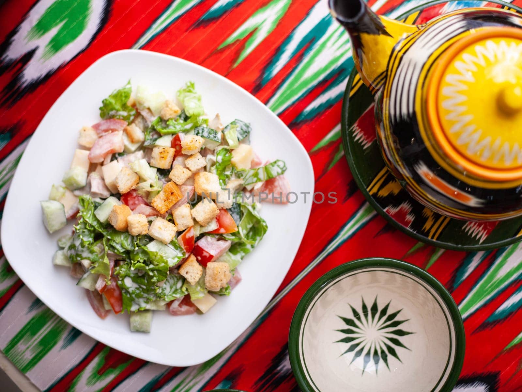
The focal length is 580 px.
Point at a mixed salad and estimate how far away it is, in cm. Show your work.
Location: (160, 205)
Opposite edges: (101, 316), (216, 115)
Span in the image = sqrt((216 - 101)^2 + (316 - 115)^2) = 232 px
Actual span ≈ 17.3 cm
Distance = focal length * actual span / span in the image = 580 * 17.3 / 232 = 43.2 cm
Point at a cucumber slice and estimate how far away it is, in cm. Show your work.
Location: (164, 251)
Opposite edges: (148, 242), (178, 260)
Span in the image = sqrt((178 - 148)^2 + (260 - 242)^2) = 35 px
Actual span ≈ 2.5 cm
Distance = focal length * actual span / span in the image = 580 * 2.5 / 35 = 41.4 cm
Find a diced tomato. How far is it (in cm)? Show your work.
Location: (210, 249)
Opposite edges: (194, 255), (231, 241)
Span in the image = sqrt((231 - 194)^2 + (255 - 241)^2) = 40 px
Actual span ≈ 2.9 cm
Distance = focal length * actual span / span in the image = 580 * 2.9 / 40 = 42.0 cm
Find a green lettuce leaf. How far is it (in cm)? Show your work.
Location: (244, 233)
Opposite edges: (232, 270), (253, 204)
Span in the image = sqrt((253 - 232)^2 + (270 - 204)^2) = 69 px
Actual span ≈ 5.2 cm
Distance = focal length * actual span / span in the image = 580 * 5.2 / 69 = 43.7 cm
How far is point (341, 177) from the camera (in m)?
0.46
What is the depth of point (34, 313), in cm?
46.9
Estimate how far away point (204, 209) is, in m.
0.42
